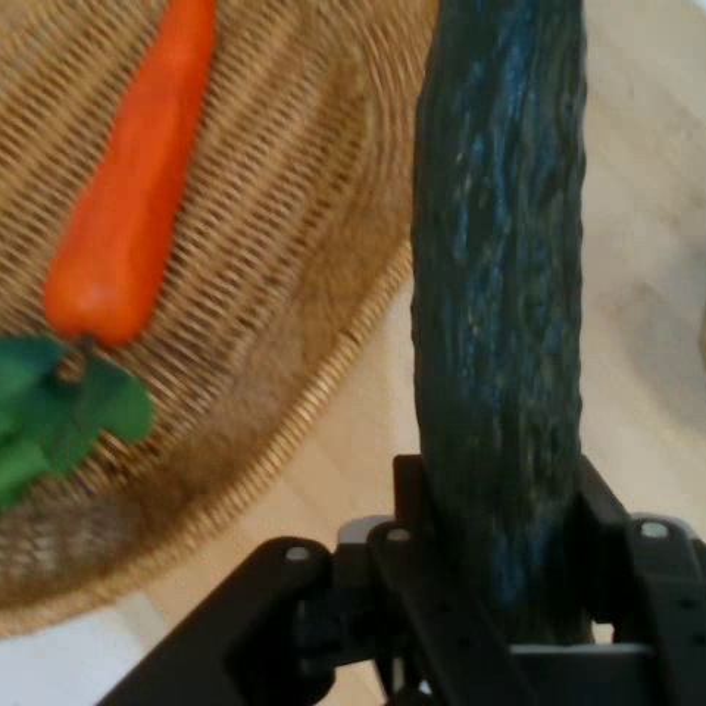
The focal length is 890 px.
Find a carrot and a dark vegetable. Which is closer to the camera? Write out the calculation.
Carrot: at (108, 268), depth ≈ 34.1 cm
Dark vegetable: at (499, 116), depth ≈ 13.9 cm
Compare the depths: 13.9 < 34.1
Closer to the camera: dark vegetable
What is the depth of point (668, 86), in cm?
40.7
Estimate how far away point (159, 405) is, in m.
0.35
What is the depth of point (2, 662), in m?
0.33
